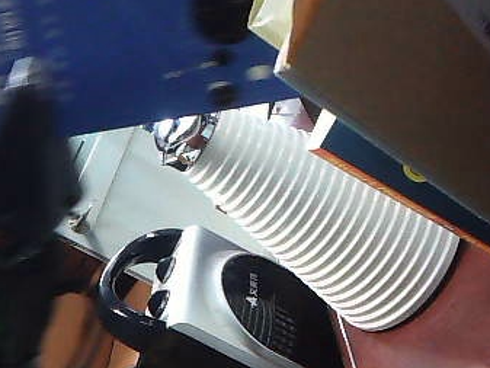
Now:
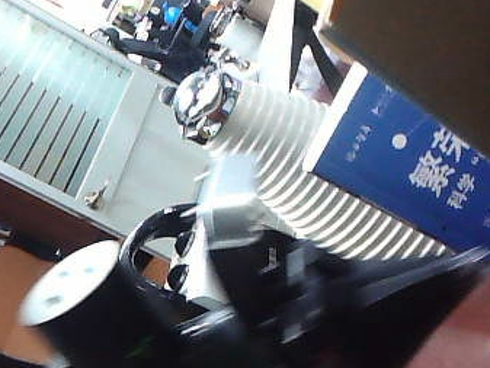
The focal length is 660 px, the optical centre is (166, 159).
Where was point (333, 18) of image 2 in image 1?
[290, 60]
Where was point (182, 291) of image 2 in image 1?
[162, 318]
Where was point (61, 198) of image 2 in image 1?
hidden
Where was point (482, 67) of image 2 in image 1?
[439, 106]
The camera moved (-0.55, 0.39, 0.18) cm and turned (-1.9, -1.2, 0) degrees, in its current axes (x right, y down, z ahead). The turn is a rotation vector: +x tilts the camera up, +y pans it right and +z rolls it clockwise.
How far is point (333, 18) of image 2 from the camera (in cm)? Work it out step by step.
Same point in image 1: (290, 60)
Lens distortion: small
Corrected for the turn = (290, 60) rotated by (1.9, 1.2, 0) degrees = (305, 37)
Shift in x = 305 - 333 = -28 px
Pixels from centre = 305 - 166 = 139 px
Depth = (focal length × move right - pixels from centre × move ahead) / shift = (660 × (-0.55) - 139 × 0.18) / (-28) = (-363 - 25.02) / (-28) = -388.02 / (-28) = 13.9 cm
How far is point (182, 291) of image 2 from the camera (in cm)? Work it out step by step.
Same point in image 1: (162, 318)
Lens distortion: small
Corrected for the turn = (162, 318) rotated by (1.9, 1.2, 0) degrees = (176, 295)
Shift in x = 176 - 182 = -6 px, too small to triangulate
Estimated depth ≈ 67.7 cm
